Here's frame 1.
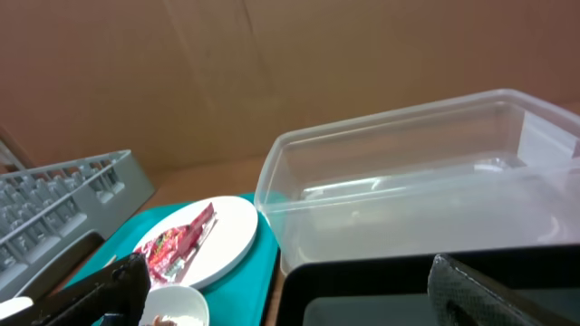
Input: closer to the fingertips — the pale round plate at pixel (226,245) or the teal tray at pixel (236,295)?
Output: teal tray
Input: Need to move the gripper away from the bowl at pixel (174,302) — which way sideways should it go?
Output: right
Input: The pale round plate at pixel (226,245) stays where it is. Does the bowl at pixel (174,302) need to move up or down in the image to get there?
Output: up
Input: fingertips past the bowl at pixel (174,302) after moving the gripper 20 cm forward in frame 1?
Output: Yes.
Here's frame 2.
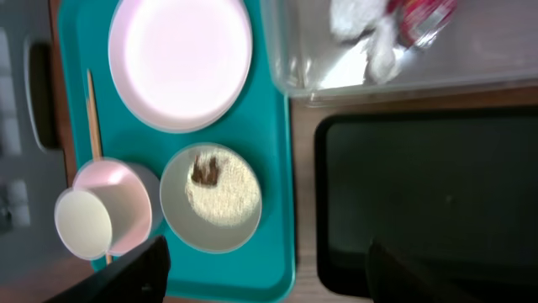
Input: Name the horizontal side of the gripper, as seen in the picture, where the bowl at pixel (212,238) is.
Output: left
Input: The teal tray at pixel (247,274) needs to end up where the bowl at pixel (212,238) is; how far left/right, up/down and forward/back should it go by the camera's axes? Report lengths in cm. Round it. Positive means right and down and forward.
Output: [-4, -5, -2]
